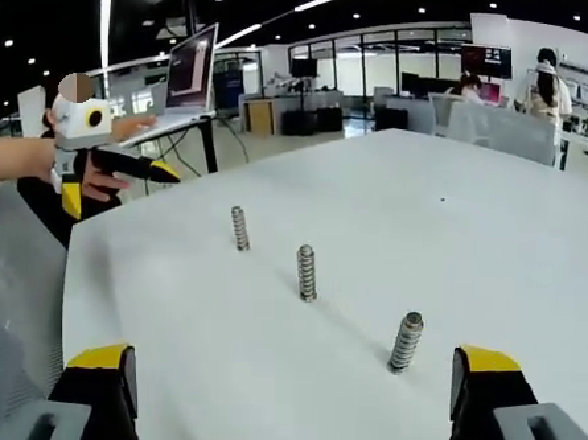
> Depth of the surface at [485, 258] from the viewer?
11.4 in from the camera.
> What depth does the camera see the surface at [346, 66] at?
Maybe 214.7 in.
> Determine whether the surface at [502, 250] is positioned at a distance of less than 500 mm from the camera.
yes
